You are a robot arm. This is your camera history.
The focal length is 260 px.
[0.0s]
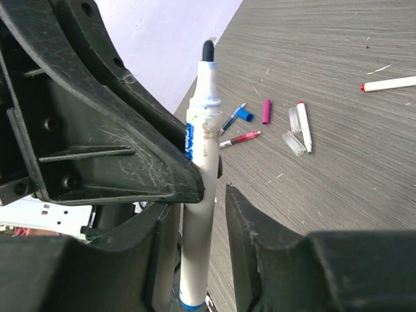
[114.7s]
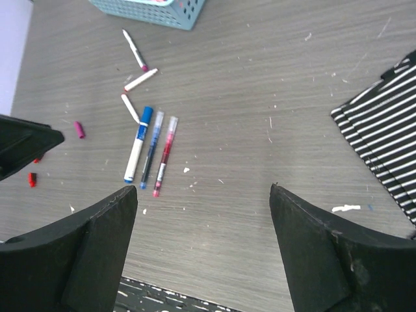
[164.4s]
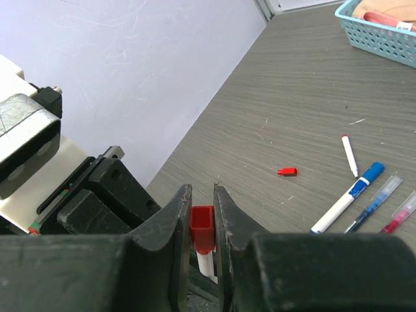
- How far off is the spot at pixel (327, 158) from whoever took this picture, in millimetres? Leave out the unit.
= 425
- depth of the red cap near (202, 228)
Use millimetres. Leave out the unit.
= 115
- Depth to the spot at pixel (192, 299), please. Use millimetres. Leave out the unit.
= 170
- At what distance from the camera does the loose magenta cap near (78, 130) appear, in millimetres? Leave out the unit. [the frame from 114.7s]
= 546
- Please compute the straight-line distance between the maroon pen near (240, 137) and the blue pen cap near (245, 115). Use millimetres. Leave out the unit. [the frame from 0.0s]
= 40
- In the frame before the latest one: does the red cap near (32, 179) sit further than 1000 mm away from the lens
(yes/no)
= no
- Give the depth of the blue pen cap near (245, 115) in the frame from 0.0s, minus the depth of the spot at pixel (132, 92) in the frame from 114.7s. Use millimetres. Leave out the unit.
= -71
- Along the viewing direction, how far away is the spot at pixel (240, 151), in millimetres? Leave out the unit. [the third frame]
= 557
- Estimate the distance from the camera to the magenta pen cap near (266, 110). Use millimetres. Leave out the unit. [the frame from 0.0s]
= 407
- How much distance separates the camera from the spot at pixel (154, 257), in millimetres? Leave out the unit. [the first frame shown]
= 68
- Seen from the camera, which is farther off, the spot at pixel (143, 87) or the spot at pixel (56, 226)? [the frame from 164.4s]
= spot at pixel (143, 87)
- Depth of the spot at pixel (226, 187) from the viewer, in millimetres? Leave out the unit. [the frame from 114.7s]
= 386
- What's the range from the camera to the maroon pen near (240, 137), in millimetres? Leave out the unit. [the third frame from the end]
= 434
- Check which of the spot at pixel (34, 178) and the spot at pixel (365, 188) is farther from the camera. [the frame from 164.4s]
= spot at pixel (365, 188)
